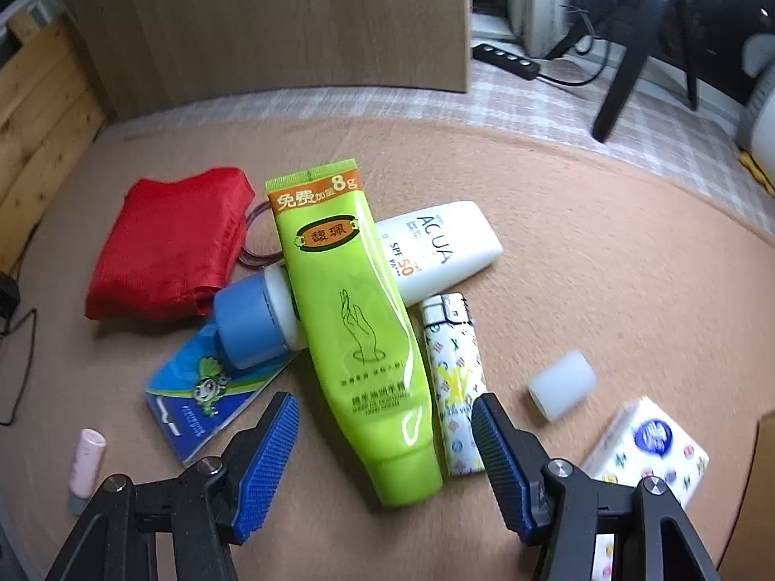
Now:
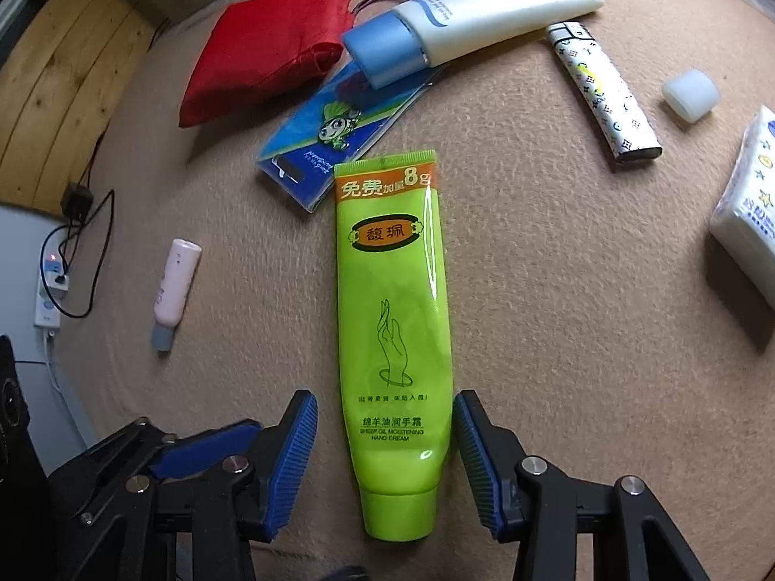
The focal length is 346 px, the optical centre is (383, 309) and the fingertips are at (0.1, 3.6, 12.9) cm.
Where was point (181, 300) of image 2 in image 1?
[91, 482]
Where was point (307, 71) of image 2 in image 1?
[188, 310]
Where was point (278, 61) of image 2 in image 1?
[166, 289]
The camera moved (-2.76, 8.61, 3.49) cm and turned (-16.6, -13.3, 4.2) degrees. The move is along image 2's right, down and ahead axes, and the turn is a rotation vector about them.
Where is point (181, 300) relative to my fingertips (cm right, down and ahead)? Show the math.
Same point in image 1: (91, 482)
Lens distortion: too large to triangulate
Depth by eye ~ 19.0 cm
Right of the camera ~ -12.7 cm
Down from the camera ~ -0.6 cm
Offset = (right, down, depth) - fingertips = (-12.7, -0.6, 19.0) - (0.1, 3.6, 12.9) = (-12.8, -4.2, 6.1) cm
Between the fingers? no
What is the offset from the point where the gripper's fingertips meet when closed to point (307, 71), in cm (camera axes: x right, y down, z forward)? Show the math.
Same point in image 1: (188, 310)
Lens distortion: too large to triangulate
Depth by eye ~ 15.5 cm
Right of the camera ~ -4.2 cm
Down from the camera ~ -13.2 cm
Offset = (right, down, depth) - fingertips = (-4.2, -13.2, 15.5) - (0.1, 3.6, 12.9) = (-4.3, -16.8, 2.6) cm
Between the fingers? no
